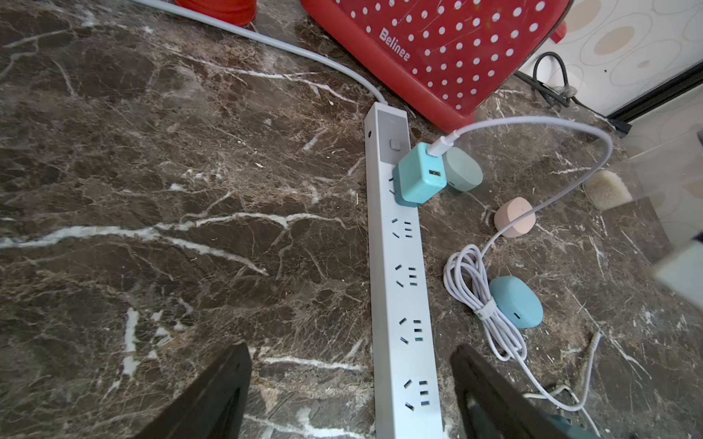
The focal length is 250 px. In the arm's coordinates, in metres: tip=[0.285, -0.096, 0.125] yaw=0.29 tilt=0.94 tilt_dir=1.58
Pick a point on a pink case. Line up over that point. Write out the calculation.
Pink case: at (514, 216)
Where the gripper would land: (295, 345)
Gap right in the picture ≈ 0.261 m
Gap up in the picture ≈ 0.136 m
Picture right, in the arm's axes = (cos(yaw), sin(yaw)) = (cos(0.29), sin(0.29)) = (0.958, 0.286)
Picture up, in the arm's axes = (-sin(yaw), cos(yaw)) = (-0.286, 0.958)
Move = gap right · picture right + gap up · picture up = 0.261 · (0.958, 0.286) + 0.136 · (-0.286, 0.958) = (0.211, 0.205) m
Goal = tip + move = (0.285, -0.096) + (0.211, 0.205) = (0.496, 0.109) m
Length of the move = √(0.211² + 0.205²) = 0.294 m
Lined up to begin with (within 0.02 m)? 0.294 ≥ 0.02, so no
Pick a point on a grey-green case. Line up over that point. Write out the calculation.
Grey-green case: at (462, 171)
Where the gripper would land: (295, 345)
Gap right in the picture ≈ 0.187 m
Gap up in the picture ≈ 0.181 m
Picture right, in the arm's axes = (cos(yaw), sin(yaw)) = (cos(0.29), sin(0.29)) = (0.958, 0.286)
Picture up, in the arm's axes = (-sin(yaw), cos(yaw)) = (-0.286, 0.958)
Move = gap right · picture right + gap up · picture up = 0.187 · (0.958, 0.286) + 0.181 · (-0.286, 0.958) = (0.127, 0.227) m
Goal = tip + move = (0.285, -0.096) + (0.127, 0.227) = (0.412, 0.131) m
Length of the move = √(0.127² + 0.227²) = 0.260 m
Lined up to begin with (within 0.02 m)? 0.260 ≥ 0.02, so no
